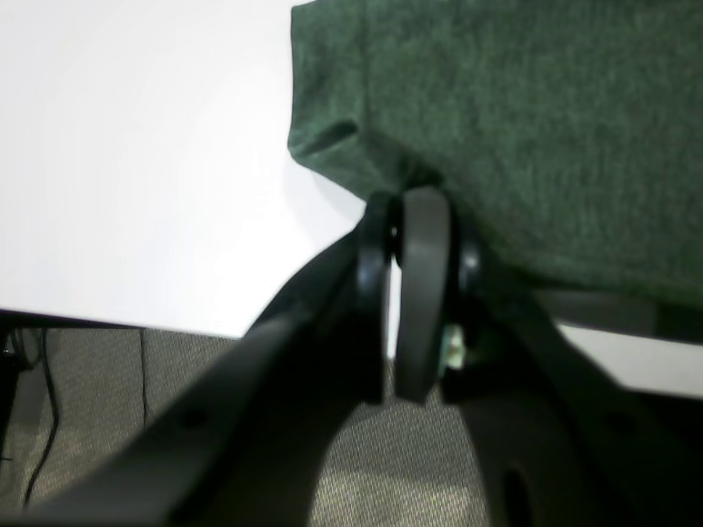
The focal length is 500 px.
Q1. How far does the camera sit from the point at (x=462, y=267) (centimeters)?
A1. About 9.3 centimeters.

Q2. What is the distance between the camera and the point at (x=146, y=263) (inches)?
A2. About 6.2 inches.

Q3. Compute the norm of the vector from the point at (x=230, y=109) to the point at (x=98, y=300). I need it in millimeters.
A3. About 70 millimeters.

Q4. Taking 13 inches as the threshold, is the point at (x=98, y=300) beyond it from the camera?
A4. No.

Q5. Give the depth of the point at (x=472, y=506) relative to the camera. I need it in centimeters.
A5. About 71.5 centimeters.

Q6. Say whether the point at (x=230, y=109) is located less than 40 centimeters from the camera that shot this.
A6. Yes.

